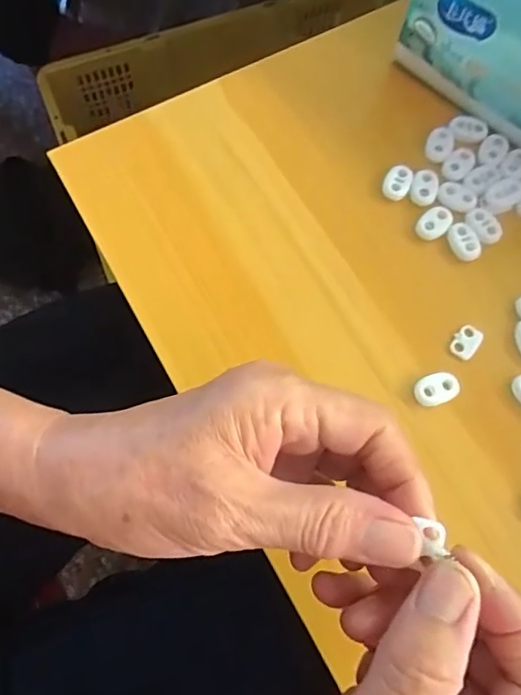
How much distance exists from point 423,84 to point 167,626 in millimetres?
390

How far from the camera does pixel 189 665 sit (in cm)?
37.1

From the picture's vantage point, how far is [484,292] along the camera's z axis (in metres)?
0.303

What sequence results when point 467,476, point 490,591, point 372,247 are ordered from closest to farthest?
point 490,591 → point 467,476 → point 372,247

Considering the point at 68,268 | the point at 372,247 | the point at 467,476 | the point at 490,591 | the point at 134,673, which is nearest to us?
the point at 490,591

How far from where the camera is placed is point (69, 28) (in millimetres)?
863

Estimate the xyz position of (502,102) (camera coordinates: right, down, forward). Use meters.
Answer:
(0.135, -0.136, 0.311)

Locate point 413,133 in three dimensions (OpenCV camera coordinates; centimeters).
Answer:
(9.1, -12.8, 33.3)

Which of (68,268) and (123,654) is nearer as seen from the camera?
(123,654)

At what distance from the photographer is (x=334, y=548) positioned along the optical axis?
0.178 metres

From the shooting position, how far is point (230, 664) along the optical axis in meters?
0.372

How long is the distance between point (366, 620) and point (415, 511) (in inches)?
1.56

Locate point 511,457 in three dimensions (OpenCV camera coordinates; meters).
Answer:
(0.126, 0.055, 0.279)

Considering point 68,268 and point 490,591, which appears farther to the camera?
point 68,268

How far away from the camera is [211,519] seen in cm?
17.0

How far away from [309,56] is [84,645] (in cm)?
40.9

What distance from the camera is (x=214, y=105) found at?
34.0 cm

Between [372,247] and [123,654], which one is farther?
[123,654]

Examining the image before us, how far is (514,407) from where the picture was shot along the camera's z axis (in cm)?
28.6

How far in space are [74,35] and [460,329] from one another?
84.5 centimetres

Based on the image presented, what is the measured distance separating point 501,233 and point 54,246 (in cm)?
72.5

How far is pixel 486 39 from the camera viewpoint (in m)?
0.295

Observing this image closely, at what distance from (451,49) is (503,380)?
0.183 meters
